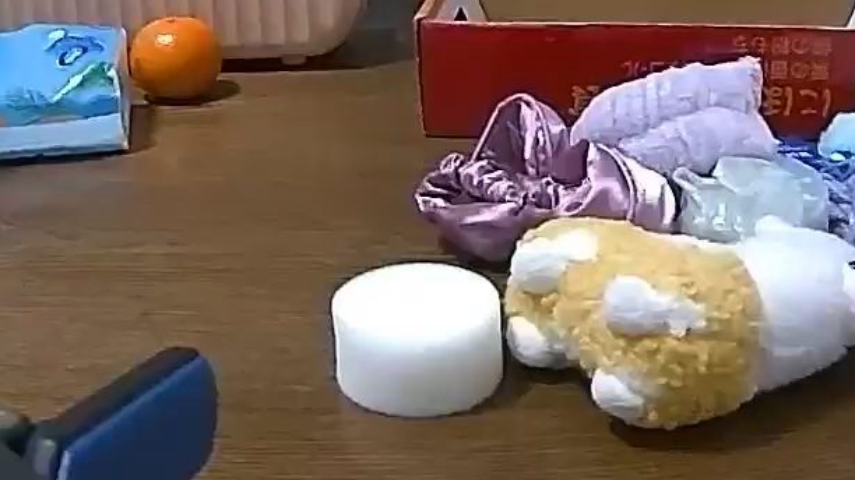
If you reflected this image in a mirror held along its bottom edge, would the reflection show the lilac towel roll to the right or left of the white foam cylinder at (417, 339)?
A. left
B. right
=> B
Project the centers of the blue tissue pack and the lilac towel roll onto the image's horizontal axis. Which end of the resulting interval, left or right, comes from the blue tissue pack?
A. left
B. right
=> A
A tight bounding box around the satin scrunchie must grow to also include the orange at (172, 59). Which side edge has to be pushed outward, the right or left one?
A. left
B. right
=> A
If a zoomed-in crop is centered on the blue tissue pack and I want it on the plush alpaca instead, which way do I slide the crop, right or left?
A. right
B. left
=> A
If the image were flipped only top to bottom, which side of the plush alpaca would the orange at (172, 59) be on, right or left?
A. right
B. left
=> B
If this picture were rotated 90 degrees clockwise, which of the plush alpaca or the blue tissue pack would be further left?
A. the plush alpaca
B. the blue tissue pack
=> A
